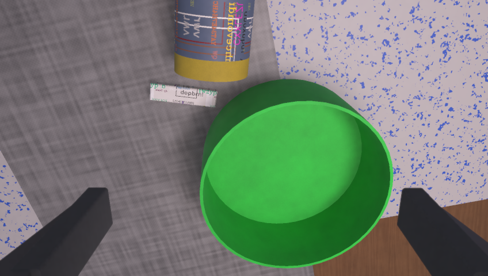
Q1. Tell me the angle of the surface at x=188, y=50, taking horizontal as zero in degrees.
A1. 36°

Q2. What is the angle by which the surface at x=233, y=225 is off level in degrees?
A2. 89°

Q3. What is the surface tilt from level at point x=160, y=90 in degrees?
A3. 0°

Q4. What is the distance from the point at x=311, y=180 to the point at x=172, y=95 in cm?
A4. 16.1 centimetres

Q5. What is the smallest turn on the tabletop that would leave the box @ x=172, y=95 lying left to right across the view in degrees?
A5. 9°

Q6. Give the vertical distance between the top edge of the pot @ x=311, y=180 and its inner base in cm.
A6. 6.1 centimetres

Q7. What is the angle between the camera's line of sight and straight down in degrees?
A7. 25°

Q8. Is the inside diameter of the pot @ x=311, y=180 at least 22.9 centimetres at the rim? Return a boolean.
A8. false

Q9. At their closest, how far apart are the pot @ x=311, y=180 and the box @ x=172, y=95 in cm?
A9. 0.7 centimetres

